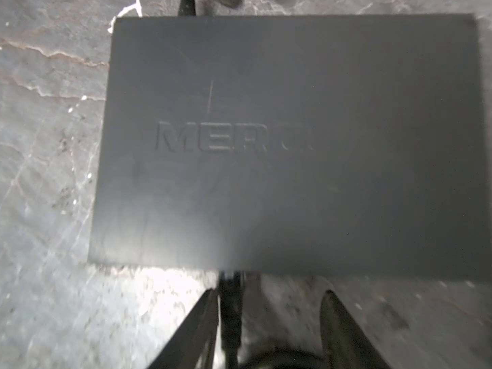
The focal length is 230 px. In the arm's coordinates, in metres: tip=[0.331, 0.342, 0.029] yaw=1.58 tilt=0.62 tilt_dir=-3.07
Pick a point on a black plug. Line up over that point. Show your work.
Black plug: pixel (231, 292)
Spot straight below the gripper: (268, 285)
Offset right in the image ≈ -0.017 m
Offset up in the image ≈ -0.001 m
Image right, in the arm's axes = (cos(yaw), sin(yaw)) = (cos(1.58), sin(1.58)) = (-0.009, 1.000)
Image up, in the arm's axes = (-sin(yaw), cos(yaw)) = (-1.000, -0.009)
Move = offset right × image right + offset up × image up = -0.017 × (-0.009, 1.000) + (-0.001) × (-1.000, -0.009) = (0.001, -0.017) m
Target = tip + move = (0.331, 0.342) + (0.001, -0.017) = (0.332, 0.325) m
Length of the move = √(0.001² + (-0.017)²) = 0.017 m
Lined up before the move (within 0.02 m)? 0.017 < 0.02, so yes
